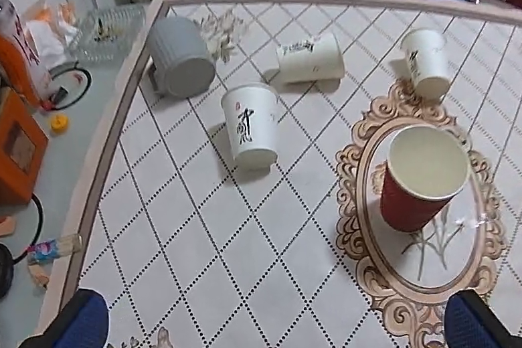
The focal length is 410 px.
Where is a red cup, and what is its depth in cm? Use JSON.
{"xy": [418, 180], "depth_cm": 37.3}
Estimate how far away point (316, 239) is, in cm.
45.7
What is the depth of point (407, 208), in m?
0.395
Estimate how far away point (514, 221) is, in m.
0.454
